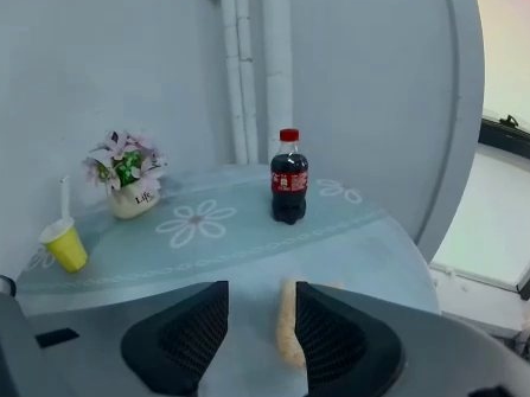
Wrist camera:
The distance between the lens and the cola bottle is 26.8 cm.
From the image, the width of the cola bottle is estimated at 5.4 cm.
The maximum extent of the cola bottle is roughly 15.6 cm.
